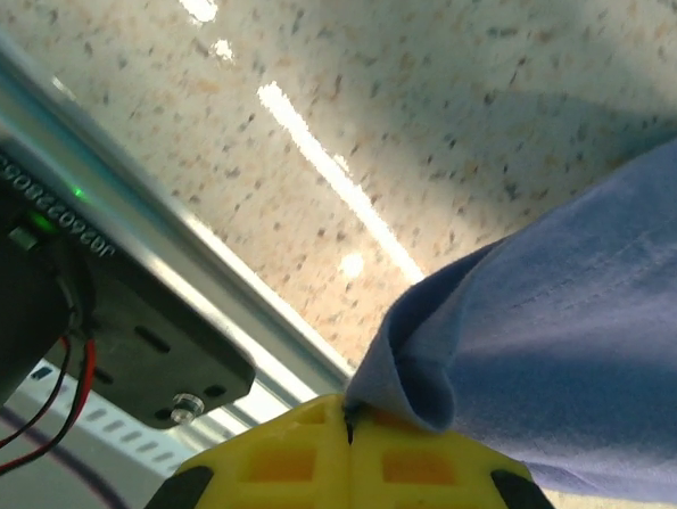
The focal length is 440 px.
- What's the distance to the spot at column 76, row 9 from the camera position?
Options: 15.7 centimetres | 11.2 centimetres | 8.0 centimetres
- 11.2 centimetres
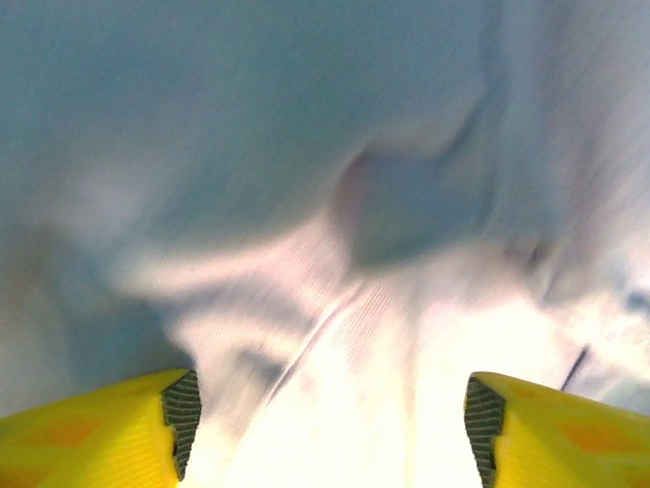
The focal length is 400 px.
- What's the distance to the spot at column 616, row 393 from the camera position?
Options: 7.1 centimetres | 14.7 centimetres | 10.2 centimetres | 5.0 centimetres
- 14.7 centimetres
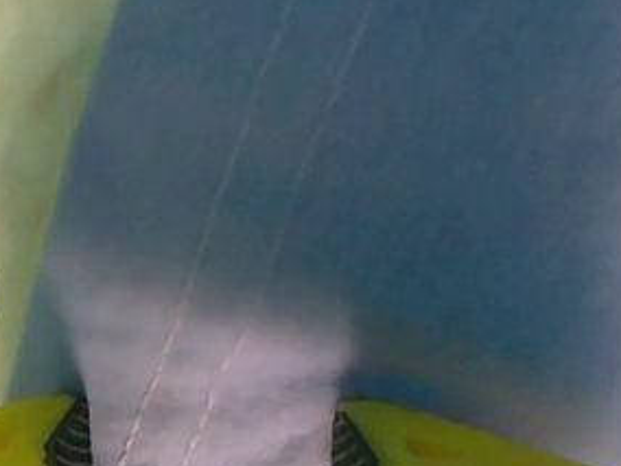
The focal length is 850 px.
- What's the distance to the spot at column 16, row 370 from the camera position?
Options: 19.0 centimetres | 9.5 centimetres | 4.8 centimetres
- 9.5 centimetres
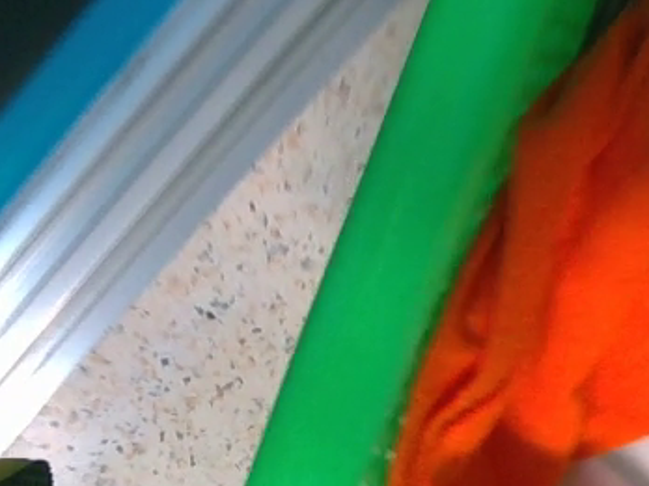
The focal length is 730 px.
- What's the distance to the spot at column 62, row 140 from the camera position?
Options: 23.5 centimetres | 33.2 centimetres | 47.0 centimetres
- 23.5 centimetres
